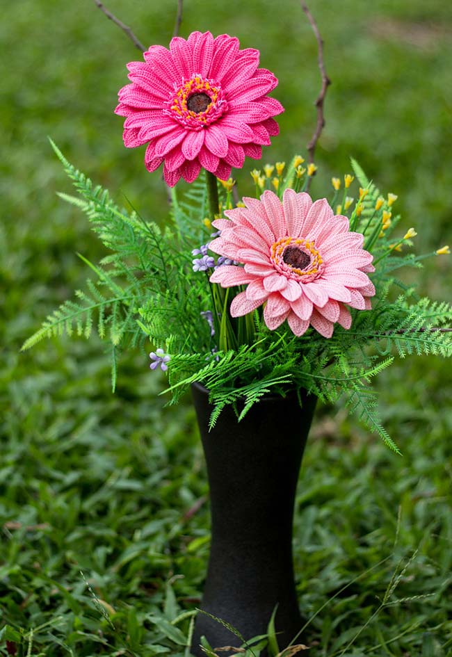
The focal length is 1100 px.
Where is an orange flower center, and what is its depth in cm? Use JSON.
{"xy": [196, 103], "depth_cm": 80.4}
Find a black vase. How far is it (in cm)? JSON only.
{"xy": [252, 517], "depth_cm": 89.6}
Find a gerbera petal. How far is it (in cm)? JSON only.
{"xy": [253, 87], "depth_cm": 80.5}
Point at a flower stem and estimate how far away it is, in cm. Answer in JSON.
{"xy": [212, 195], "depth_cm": 83.2}
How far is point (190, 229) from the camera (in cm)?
94.4
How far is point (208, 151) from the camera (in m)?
0.787
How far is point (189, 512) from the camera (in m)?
1.169
